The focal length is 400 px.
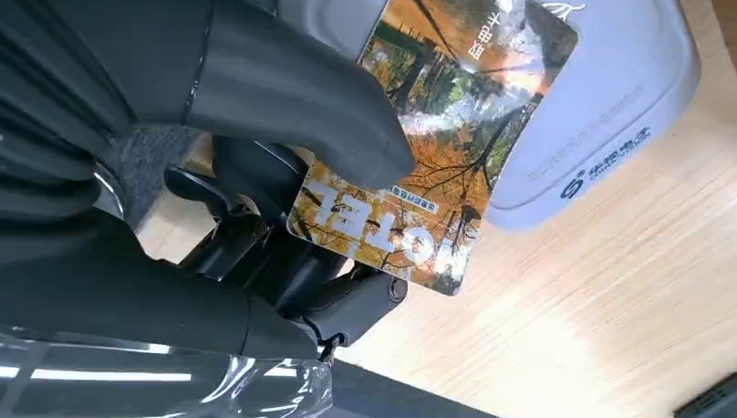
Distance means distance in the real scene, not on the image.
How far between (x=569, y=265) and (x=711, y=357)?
213 mm

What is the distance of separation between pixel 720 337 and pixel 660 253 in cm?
14.5

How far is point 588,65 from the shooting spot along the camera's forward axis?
0.13 m

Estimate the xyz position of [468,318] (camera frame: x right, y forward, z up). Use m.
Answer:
(0.057, 0.224, -0.062)

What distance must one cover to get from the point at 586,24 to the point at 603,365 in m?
0.26

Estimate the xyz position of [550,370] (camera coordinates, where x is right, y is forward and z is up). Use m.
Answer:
(0.130, 0.279, -0.116)

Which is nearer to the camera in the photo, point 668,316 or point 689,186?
point 689,186

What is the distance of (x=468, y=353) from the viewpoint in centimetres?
24.7

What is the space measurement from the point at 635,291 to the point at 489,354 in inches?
3.79

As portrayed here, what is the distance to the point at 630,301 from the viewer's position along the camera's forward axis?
0.792 feet

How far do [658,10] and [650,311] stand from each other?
0.663ft

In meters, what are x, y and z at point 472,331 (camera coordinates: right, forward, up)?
(0.062, 0.233, -0.073)

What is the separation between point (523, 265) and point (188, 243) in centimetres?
16.5

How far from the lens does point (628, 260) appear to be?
0.710 ft

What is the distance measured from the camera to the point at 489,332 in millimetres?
237

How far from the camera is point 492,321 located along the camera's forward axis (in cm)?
23.1

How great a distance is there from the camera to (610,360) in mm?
286

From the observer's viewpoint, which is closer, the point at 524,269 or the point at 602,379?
the point at 524,269

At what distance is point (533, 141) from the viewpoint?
0.15 m

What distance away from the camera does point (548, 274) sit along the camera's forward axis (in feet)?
0.70
